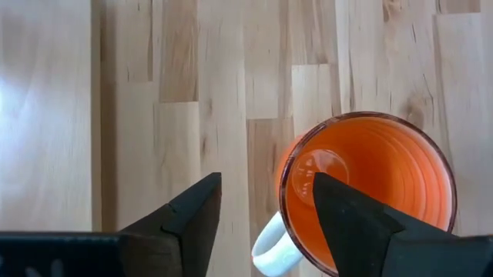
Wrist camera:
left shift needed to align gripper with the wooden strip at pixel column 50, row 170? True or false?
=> true
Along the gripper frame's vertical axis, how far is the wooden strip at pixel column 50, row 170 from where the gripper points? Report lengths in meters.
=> It's 0.031 m down.
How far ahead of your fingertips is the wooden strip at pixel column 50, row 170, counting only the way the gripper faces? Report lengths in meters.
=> The wooden strip at pixel column 50, row 170: 0.074 m.
